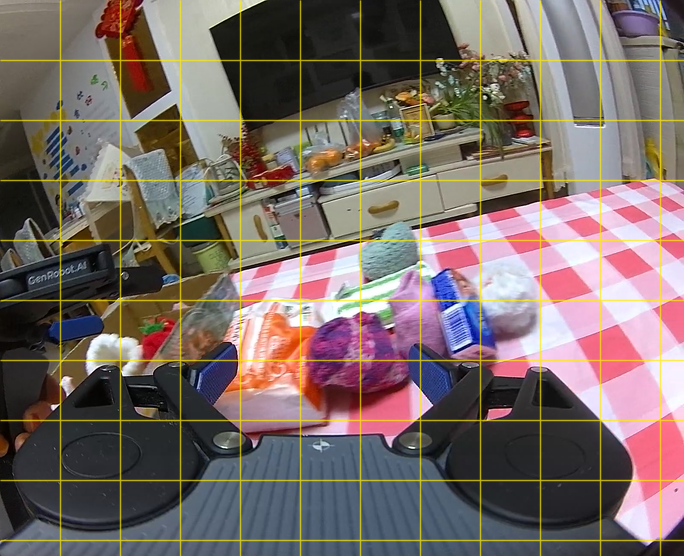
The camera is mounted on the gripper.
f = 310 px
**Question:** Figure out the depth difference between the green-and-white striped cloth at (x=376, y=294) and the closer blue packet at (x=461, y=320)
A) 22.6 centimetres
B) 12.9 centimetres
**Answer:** B

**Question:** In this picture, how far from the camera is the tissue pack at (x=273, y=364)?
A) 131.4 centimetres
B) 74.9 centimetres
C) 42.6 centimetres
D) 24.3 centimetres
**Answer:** D

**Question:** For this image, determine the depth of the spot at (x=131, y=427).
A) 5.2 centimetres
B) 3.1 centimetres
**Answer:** A

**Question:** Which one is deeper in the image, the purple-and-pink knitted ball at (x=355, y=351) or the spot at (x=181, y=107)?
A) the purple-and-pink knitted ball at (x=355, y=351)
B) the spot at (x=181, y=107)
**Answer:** B

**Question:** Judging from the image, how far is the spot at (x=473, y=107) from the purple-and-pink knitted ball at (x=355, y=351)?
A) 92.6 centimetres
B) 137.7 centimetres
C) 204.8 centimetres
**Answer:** B

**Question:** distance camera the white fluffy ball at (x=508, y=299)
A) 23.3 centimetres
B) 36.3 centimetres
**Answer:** A

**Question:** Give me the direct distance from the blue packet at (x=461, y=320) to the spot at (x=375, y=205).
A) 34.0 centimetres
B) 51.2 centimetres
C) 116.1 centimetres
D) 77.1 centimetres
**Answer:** C

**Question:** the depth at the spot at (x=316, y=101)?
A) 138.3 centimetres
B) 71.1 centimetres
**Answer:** A

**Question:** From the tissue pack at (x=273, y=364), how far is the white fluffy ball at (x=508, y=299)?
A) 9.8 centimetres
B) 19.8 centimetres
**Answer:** B

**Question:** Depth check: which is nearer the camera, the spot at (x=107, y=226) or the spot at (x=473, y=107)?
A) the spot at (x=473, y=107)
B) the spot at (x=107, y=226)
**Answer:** A

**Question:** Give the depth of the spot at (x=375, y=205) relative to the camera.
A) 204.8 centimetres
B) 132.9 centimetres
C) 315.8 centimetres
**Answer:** B

